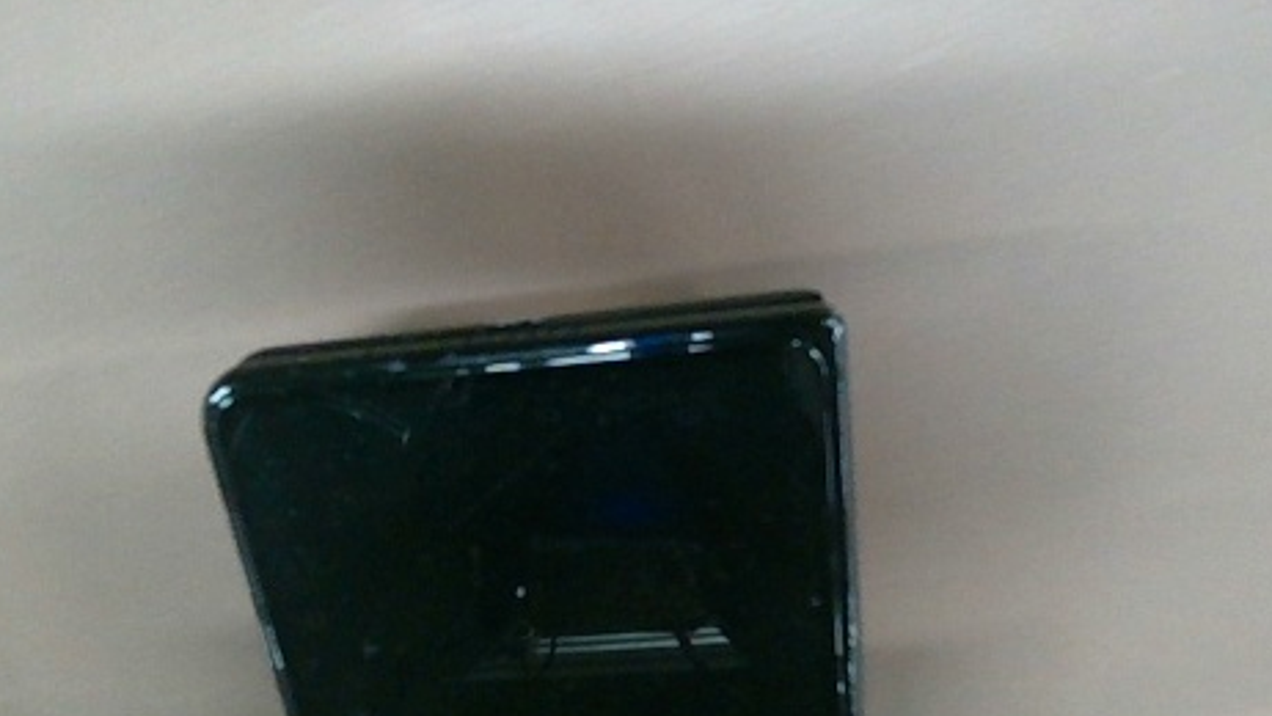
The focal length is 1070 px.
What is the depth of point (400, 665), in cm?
12.7
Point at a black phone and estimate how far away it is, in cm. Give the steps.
Location: (546, 546)
Edge pixels: (290, 708), (854, 680)
Span in the image = √((854 − 290)² + (708 − 680)²) = 565 px
Real span ≈ 6.8 cm
Distance from the camera = focal length × real span ÷ span in the image = 1070 × 6.8 ÷ 565 = 12.9 cm
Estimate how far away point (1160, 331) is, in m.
0.17
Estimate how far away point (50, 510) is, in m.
0.17
